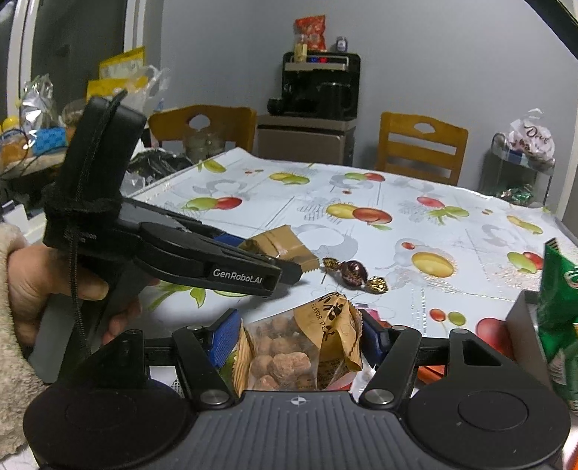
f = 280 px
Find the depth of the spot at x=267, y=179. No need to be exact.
About 55 centimeters from the camera.
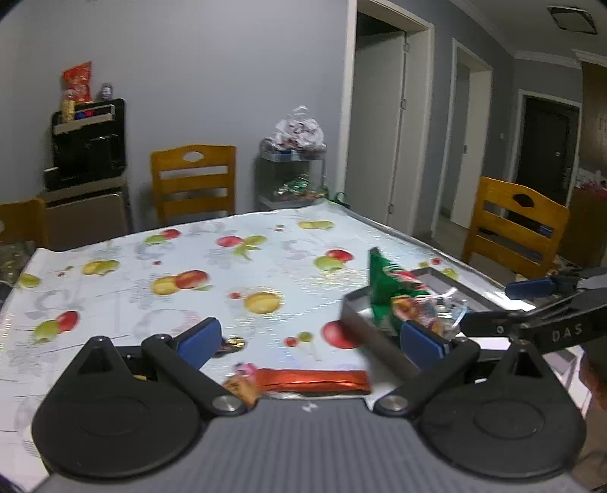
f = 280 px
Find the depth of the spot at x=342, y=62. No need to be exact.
About 151 centimeters from the camera.
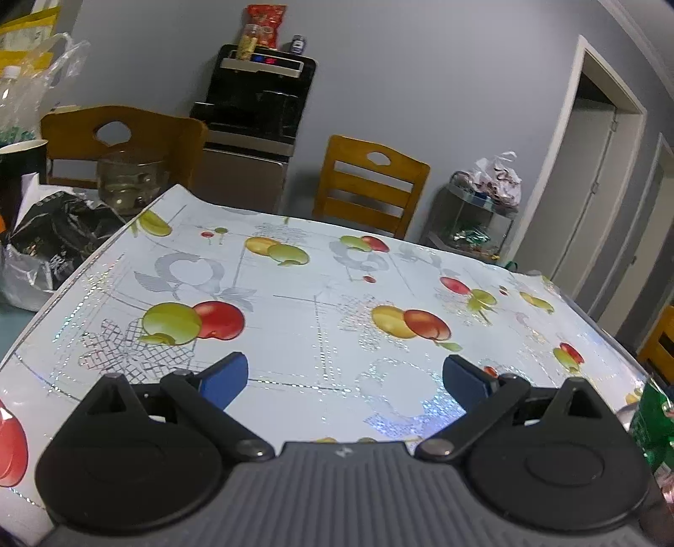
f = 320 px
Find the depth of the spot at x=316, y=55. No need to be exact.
About 104 centimeters from the camera.
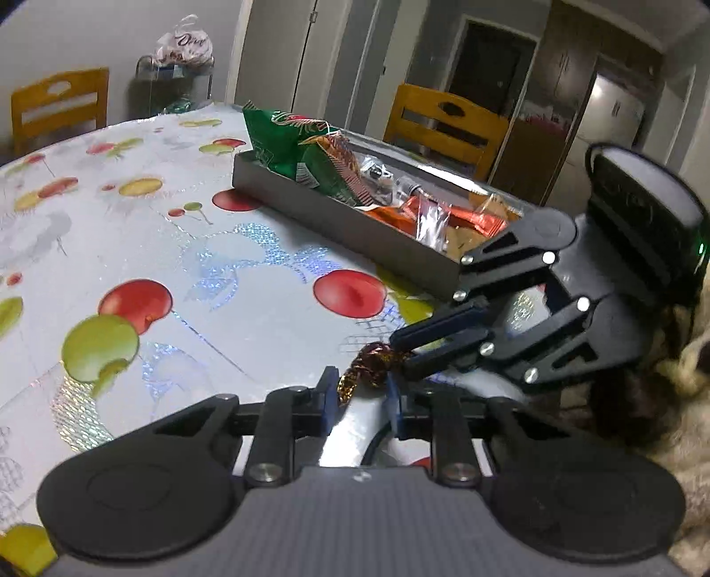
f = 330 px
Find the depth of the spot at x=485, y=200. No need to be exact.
About 33 centimeters from the camera.
